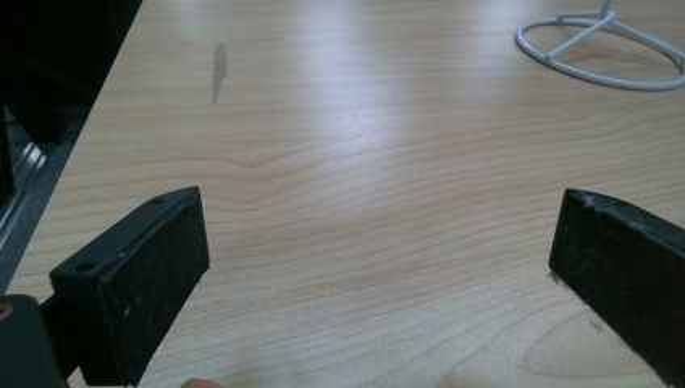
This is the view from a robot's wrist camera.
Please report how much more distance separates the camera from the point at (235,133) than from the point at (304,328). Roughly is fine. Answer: 8 cm
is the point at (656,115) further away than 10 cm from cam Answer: yes
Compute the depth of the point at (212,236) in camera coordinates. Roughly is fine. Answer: 15 cm
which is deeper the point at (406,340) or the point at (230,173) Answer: the point at (230,173)
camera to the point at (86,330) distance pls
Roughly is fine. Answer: 6 cm
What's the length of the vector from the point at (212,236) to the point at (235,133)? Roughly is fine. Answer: 7 cm
